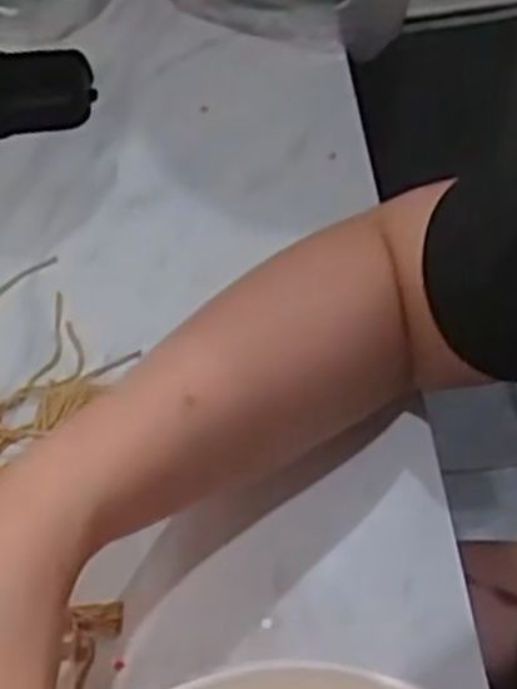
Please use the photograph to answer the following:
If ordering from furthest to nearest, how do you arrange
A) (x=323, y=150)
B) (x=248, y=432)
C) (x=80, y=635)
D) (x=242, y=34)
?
(x=242, y=34), (x=323, y=150), (x=80, y=635), (x=248, y=432)

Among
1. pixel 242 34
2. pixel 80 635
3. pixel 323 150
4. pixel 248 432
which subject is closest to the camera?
pixel 248 432

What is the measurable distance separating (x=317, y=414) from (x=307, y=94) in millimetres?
254

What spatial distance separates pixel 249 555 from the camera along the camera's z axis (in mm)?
440

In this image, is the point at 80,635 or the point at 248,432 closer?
the point at 248,432

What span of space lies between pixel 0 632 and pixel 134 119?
0.38 metres

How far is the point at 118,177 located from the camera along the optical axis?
568 mm

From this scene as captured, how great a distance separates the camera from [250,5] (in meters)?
0.62

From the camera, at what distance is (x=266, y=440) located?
0.39 meters

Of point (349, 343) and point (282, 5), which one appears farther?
point (282, 5)

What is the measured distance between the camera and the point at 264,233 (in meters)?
0.55

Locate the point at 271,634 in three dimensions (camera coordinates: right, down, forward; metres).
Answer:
(0.005, 0.128, 0.420)

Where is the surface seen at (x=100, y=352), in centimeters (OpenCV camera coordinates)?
(-8.1, 0.5, 50.8)

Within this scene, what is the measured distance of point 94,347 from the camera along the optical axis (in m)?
0.51

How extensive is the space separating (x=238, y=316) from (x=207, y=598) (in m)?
0.13

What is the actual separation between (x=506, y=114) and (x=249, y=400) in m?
0.53

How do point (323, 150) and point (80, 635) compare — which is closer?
point (80, 635)

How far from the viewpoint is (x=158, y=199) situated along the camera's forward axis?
1.842 ft

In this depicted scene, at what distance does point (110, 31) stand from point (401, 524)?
36.2cm

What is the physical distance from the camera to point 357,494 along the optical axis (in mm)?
459

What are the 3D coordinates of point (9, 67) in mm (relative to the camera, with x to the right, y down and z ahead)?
(-146, -160, 599)

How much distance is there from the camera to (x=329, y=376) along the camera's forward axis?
1.328 feet
